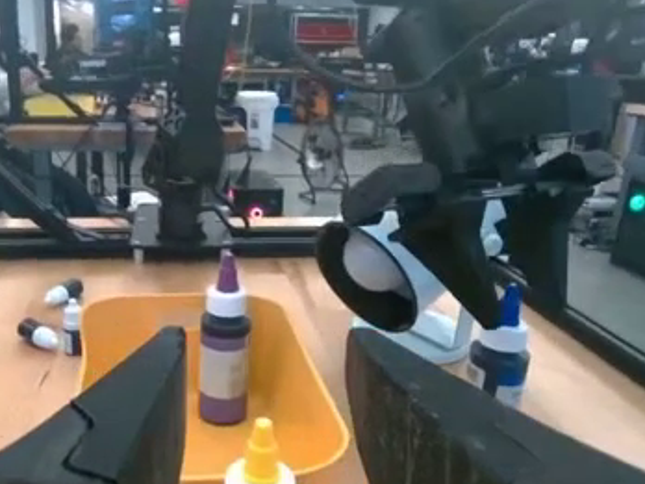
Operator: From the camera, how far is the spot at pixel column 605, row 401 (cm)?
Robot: About 51.2 centimetres
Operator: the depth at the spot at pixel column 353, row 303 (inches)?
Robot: About 21.3 inches
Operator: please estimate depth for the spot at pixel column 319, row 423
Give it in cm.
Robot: About 32.2 centimetres
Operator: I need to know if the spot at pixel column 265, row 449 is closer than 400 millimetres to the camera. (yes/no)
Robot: Yes
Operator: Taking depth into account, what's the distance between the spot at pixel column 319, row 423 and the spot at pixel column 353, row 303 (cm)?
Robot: About 22.4 centimetres
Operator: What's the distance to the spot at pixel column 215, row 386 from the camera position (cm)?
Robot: About 40.4 centimetres
